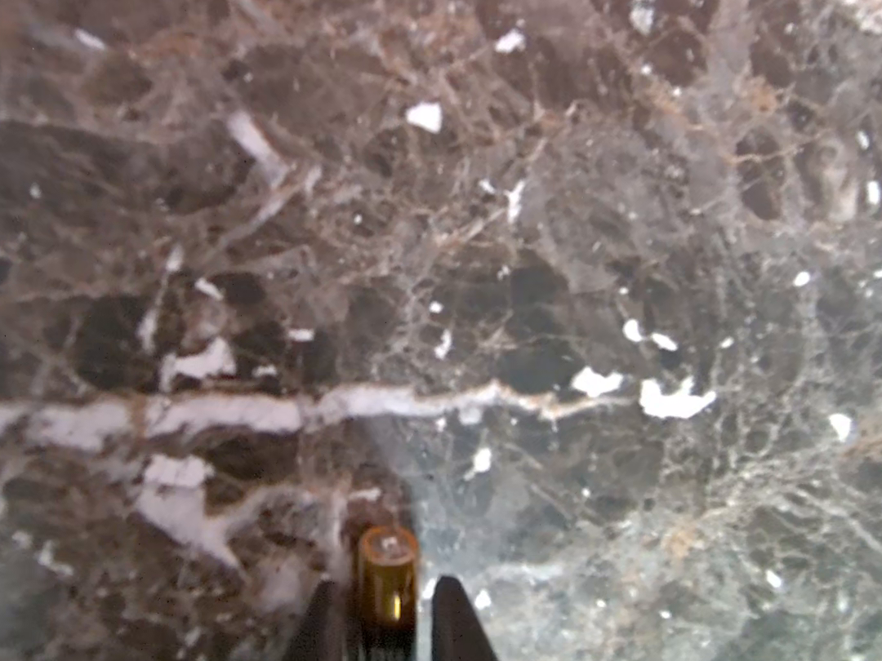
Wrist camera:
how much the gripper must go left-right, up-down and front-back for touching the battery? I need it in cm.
right by 0.2 centimetres / up by 1.0 centimetres / forward by 0.4 centimetres
